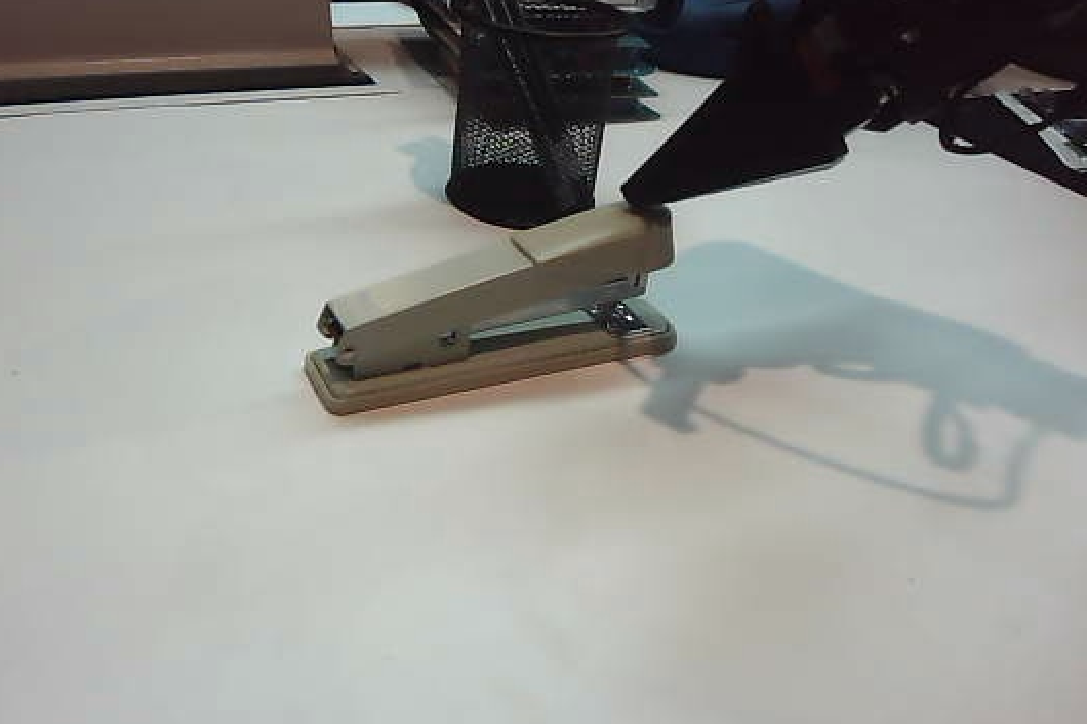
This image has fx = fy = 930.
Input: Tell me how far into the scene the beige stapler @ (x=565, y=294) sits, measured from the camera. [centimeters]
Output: 36.8 cm
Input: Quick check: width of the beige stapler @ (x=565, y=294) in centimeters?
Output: 5.2 cm
